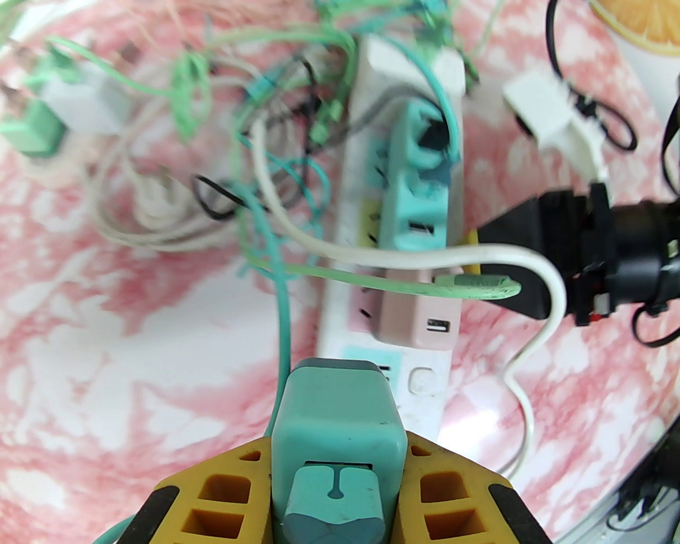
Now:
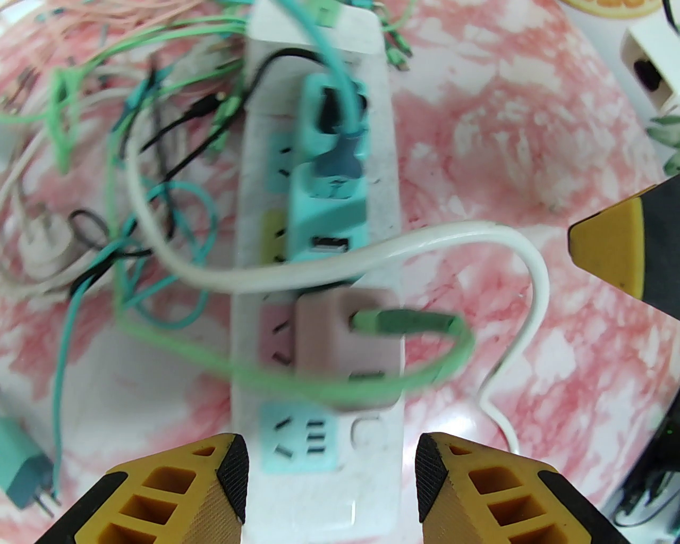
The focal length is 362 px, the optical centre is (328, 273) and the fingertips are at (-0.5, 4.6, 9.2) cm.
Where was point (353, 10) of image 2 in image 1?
[447, 52]
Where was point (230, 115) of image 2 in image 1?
[336, 118]
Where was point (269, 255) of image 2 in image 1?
[364, 232]
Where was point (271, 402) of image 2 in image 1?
[352, 346]
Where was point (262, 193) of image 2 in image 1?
[362, 184]
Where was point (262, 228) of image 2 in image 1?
[360, 212]
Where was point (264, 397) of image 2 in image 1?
[348, 340]
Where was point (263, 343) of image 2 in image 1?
[353, 299]
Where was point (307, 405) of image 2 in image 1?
[380, 352]
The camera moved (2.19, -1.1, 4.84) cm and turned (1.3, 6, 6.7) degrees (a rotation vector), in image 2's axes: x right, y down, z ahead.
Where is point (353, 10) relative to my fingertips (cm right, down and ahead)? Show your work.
Match in image 1: (447, 52)
Lens distortion: small
Corrected for the turn = (447, 52) rotated by (-1.3, -6, -6.7) degrees = (380, 59)
Parallax in y = 59 - 10 = 49 px
Pixels from centre = 59 - 273 = -214 px
Depth = (focal length * move down - pixels from centre * move ahead) / parallax = (362 * (-1.1) - (-214) * 4.84) / 49 = (-398.2 - (-1035.76)) / 49 = 637.56 / 49 = 13.0 cm
Right of the camera ~ 1.1 cm
Down from the camera ~ -12.1 cm
From the fingertips = (right, down, depth) - fingertips = (1.1, -12.1, 13.0) - (-0.5, 4.6, 9.2) = (1.6, -16.7, 3.8) cm
Between the fingers? no
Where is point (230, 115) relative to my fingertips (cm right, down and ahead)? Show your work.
Match in image 1: (336, 118)
Lens distortion: too large to triangulate
Depth by eye ~ 17.7 cm
Right of the camera ~ -5.4 cm
Down from the camera ~ -8.7 cm
From the fingertips = (right, down, depth) - fingertips = (-5.4, -8.7, 17.7) - (-0.5, 4.6, 9.2) = (-4.9, -13.3, 8.5) cm
Between the fingers? no
